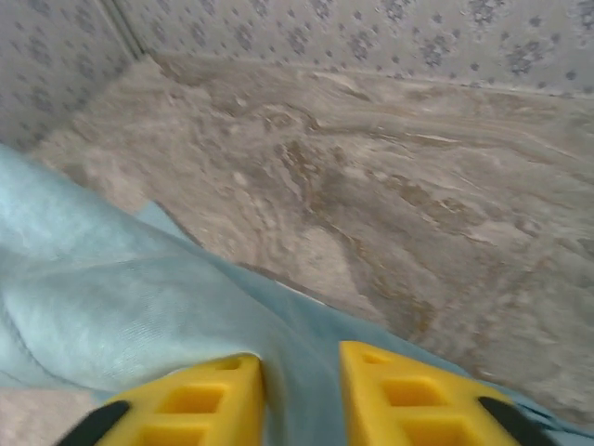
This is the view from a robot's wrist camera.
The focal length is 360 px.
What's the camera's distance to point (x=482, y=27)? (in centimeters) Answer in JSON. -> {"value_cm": 46.8}
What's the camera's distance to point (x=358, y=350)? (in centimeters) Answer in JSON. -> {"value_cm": 8.4}
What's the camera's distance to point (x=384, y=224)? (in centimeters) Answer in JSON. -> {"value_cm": 40.3}
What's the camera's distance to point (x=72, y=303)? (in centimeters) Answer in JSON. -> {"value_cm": 12.7}
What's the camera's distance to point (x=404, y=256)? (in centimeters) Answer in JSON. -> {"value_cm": 37.4}
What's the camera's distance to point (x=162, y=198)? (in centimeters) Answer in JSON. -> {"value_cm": 50.3}
